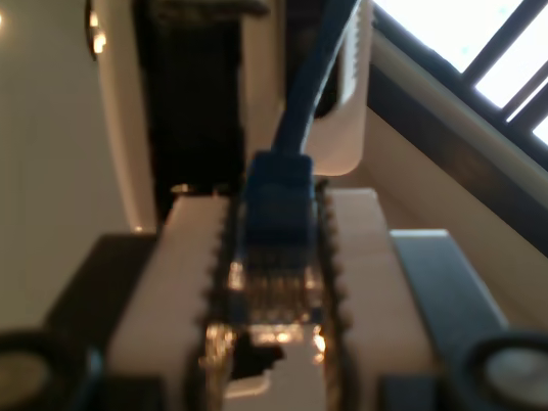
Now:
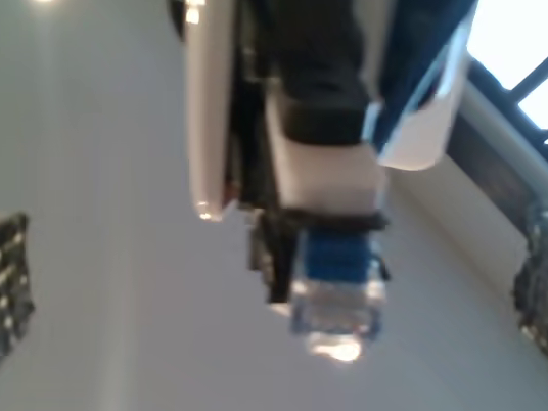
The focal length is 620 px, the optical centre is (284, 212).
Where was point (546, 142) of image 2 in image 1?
[505, 120]
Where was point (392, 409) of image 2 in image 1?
hidden
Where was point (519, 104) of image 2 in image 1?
[476, 86]
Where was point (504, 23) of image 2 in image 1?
[451, 8]
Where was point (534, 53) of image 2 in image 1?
[483, 35]
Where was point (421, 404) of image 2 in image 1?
hidden
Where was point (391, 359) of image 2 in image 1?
hidden
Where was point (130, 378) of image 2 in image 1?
hidden
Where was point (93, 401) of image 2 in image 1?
out of view
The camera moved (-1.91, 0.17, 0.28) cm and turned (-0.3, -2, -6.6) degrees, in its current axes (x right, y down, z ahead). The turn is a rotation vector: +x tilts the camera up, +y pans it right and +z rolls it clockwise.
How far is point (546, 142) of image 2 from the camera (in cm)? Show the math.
In image 1: (505, 120)
Lens distortion: small
Corrected for the turn = (505, 120) rotated by (0.3, 2, 6.6) degrees = (539, 143)
Parallax in x = 539 - 546 = -7 px, too small to triangulate
Depth ≈ 214.4 cm
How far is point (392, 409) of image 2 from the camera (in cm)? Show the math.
In image 1: hidden, so can't triangulate
Depth ≈ 156.9 cm
